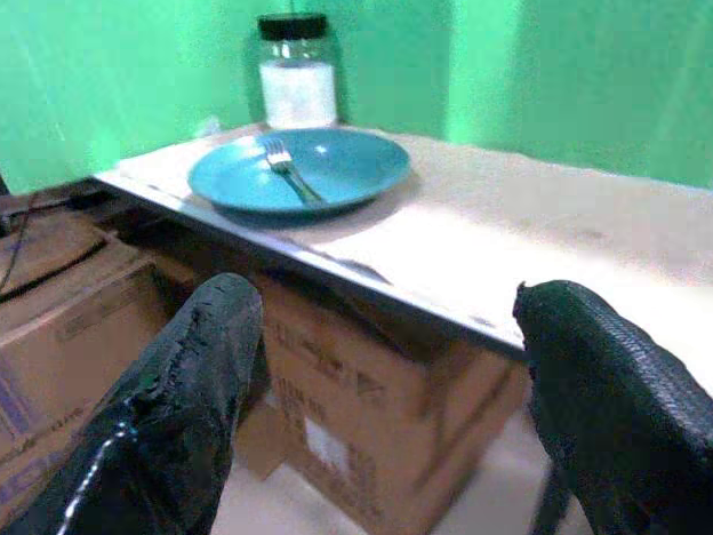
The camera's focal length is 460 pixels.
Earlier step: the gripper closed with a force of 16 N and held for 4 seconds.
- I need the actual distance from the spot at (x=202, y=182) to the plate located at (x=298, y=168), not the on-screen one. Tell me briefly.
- About 109 millimetres apart.
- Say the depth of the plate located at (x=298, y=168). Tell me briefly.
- Close to 516 millimetres.
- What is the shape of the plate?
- It is round.
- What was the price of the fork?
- The photo cannot show that.
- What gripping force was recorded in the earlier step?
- 16 N.
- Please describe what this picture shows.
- Two dark gripper fingers are in front of a pale table holding a round blue plate with a fork on it and a jar with a black lid, with cardboard boxes below and a green backdrop behind.
